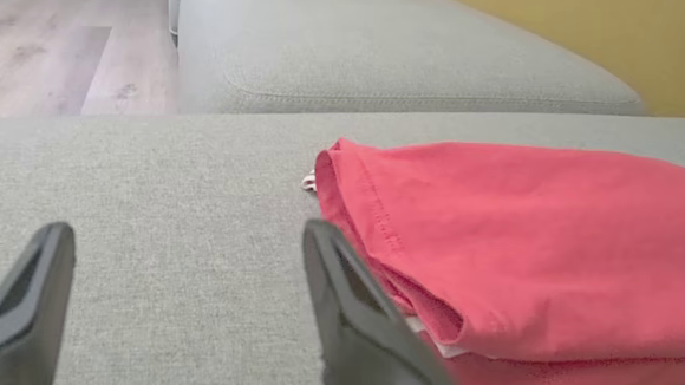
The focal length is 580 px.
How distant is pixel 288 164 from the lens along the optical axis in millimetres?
373

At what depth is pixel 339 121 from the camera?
1.561 ft

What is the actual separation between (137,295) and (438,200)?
14.5cm

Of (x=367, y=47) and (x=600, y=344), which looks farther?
(x=367, y=47)

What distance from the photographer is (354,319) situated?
8.2 centimetres

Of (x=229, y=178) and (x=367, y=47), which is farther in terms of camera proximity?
(x=367, y=47)

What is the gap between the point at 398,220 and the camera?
273 millimetres

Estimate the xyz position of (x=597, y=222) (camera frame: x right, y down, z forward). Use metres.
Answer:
(0.107, 0.013, 0.285)

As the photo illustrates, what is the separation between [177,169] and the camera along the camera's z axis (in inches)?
13.72

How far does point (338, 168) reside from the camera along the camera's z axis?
0.294 meters

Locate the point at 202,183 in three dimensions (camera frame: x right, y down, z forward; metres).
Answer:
(-0.081, -0.005, 0.334)

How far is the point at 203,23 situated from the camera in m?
0.980

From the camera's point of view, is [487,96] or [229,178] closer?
[229,178]

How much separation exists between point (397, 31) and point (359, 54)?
0.381 ft

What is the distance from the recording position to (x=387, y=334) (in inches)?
3.15

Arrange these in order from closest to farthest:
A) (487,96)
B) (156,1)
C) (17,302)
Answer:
(17,302)
(487,96)
(156,1)

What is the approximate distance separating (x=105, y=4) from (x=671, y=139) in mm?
2573

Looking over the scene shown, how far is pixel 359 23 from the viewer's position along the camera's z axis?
2.823 feet

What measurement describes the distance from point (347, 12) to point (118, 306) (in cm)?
76.2

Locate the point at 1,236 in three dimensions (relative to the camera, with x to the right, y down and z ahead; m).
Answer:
(-0.168, 0.022, 0.258)

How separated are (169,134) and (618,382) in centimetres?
29.7

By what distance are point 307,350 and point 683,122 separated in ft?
1.600

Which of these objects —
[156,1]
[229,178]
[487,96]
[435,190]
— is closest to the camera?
[435,190]
